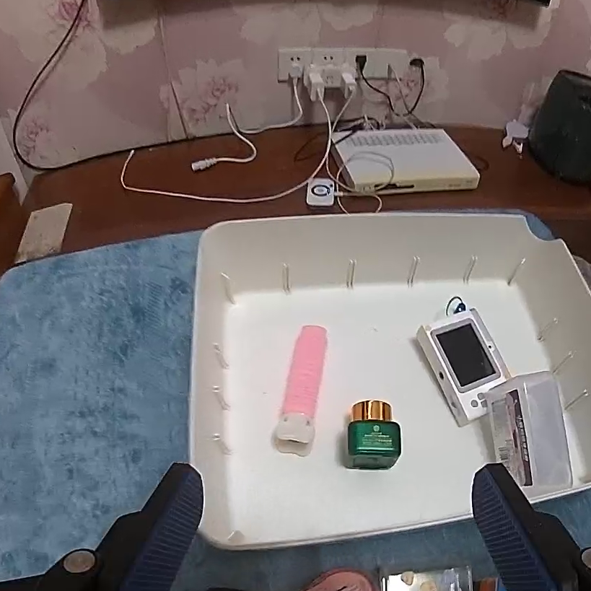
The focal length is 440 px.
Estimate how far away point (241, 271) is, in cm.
37.5
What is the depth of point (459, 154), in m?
1.004
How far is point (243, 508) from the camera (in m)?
0.304
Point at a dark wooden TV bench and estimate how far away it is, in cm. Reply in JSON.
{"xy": [158, 215], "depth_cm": 88.4}
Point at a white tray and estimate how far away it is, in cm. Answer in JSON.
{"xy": [217, 276], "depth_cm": 35.7}
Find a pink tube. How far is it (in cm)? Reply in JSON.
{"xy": [305, 377], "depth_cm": 33.6}
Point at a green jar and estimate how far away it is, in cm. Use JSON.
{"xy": [370, 436], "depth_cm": 30.0}
